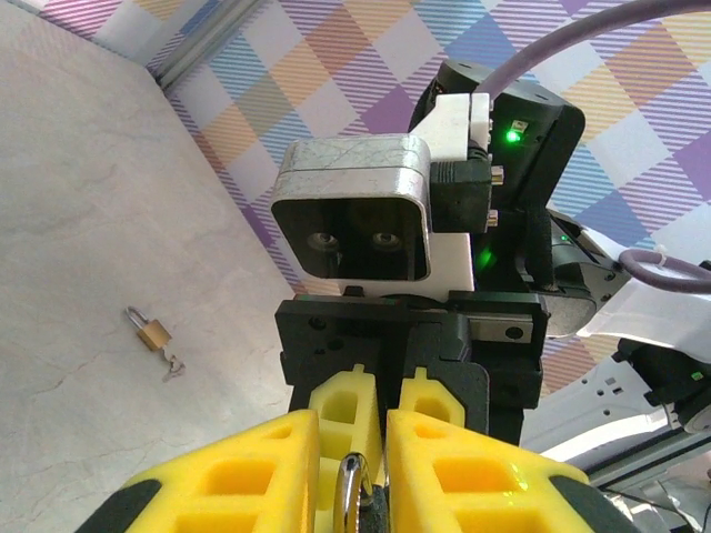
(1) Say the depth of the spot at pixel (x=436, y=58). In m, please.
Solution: 0.730 meters
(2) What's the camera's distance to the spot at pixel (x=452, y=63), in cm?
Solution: 18.6 centimeters
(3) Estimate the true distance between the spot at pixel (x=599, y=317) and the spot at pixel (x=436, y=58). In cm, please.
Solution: 60.1 centimeters
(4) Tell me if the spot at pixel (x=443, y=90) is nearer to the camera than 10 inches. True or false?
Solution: true
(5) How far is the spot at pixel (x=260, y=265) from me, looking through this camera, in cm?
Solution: 69.2 centimeters
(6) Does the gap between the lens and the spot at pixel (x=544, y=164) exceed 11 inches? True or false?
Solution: false
